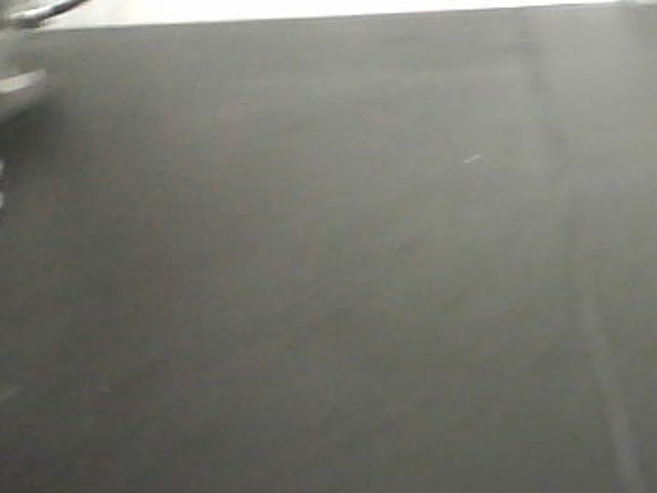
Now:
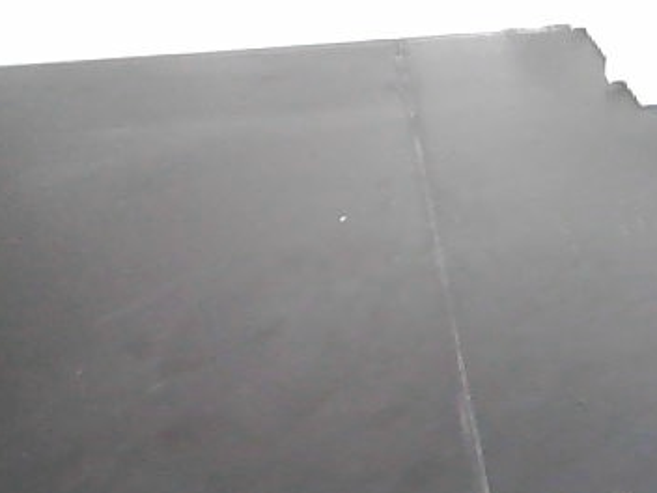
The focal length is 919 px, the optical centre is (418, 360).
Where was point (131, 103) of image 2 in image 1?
[275, 57]
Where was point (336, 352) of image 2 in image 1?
[468, 264]
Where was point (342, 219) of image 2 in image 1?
[469, 159]
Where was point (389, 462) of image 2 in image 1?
[516, 349]
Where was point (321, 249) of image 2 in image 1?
[452, 183]
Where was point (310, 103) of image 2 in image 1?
[437, 61]
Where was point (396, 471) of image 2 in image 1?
[522, 357]
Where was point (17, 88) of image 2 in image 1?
[173, 42]
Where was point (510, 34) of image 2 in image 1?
[625, 5]
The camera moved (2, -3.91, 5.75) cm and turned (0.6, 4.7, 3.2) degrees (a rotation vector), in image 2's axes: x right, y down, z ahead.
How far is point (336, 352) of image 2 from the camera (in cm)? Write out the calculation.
In image 1: (468, 264)
Lens distortion: small
Without the rotation = (468, 264) rotated by (-0.6, -4.7, -3.2) degrees = (387, 273)
Disparity in y = 273 - 352 = -79 px
Pixels from centre = 273 - 360 = -87 px
Depth = (focal length * move down - pixels from centre * move ahead) / disparity = (919 * (-3.91) - (-87) * 5.75) / (-79) = (-3593.29 - (-500.25)) / (-79) = -3093.04 / (-79) = 39.2 cm
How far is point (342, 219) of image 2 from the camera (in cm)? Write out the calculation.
In image 1: (469, 159)
Lens distortion: small
Without the rotation = (469, 159) rotated by (-0.6, -4.7, -3.2) degrees = (383, 169)
Disparity in y = 169 - 219 = -50 px
Pixels from centre = 169 - 360 = -191 px
Depth = (focal length * move down - pixels from centre * move ahead) / disparity = (919 * (-3.91) - (-191) * 5.75) / (-50) = (-3593.29 - (-1098.25)) / (-50) = -2495.04 / (-50) = 49.9 cm
